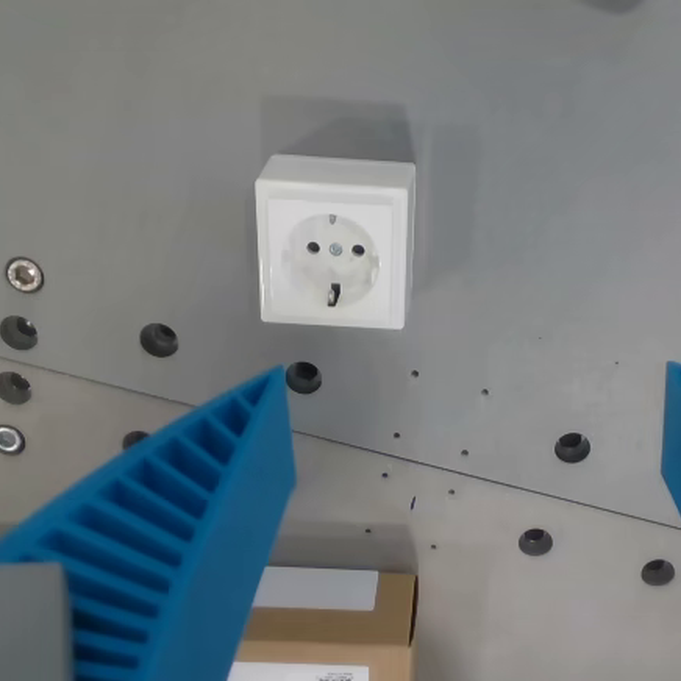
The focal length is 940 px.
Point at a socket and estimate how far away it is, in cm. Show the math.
Location: (335, 217)
Endpoints: (329, 324), (337, 160)
Apparent span = √((337 - 329)² + (324 - 160)²) = 164 px
Actual span ≈ 7.1 cm
Distance from the camera = focal length × actual span / apparent span = 940 × 7.1 / 164 = 40.7 cm
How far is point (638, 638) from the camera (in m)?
0.538
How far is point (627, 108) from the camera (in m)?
0.409
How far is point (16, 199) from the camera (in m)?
0.426
